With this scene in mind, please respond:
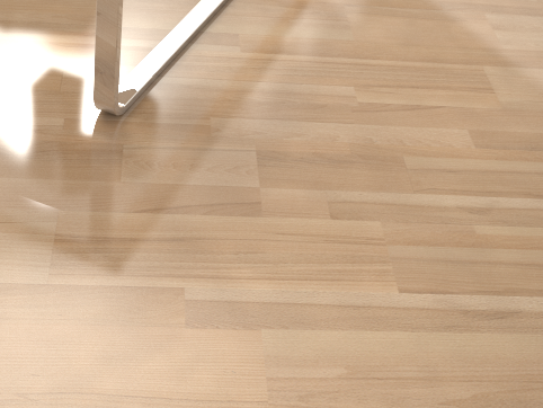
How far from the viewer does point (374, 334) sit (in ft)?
2.94

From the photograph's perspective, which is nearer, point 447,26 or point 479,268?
point 479,268

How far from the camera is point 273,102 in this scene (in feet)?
3.77

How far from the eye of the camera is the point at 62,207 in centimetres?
97

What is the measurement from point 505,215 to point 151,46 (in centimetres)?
47

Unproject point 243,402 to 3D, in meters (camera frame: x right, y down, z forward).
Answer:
(-0.02, 0.15, 0.82)

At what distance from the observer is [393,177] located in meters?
1.07

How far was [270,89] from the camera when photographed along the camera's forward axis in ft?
3.83

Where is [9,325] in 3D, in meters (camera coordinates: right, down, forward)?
(-0.22, 0.10, 0.85)

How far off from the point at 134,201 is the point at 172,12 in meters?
0.38

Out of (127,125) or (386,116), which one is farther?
(386,116)

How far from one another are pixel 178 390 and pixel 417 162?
15.8 inches

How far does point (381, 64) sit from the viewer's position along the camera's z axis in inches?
48.8

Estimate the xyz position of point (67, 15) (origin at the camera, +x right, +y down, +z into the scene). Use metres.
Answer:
(-0.26, -0.24, 1.24)

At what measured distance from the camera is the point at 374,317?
35.8 inches

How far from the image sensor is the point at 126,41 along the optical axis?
3.98ft

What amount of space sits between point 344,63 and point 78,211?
423 mm

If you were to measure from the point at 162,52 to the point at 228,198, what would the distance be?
26 cm

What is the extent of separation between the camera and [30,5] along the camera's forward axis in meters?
1.25

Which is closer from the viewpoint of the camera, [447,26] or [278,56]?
[278,56]

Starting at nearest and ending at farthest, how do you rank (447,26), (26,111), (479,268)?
(479,268) < (26,111) < (447,26)

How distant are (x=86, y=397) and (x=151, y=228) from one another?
20 cm

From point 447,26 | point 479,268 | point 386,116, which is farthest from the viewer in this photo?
point 447,26
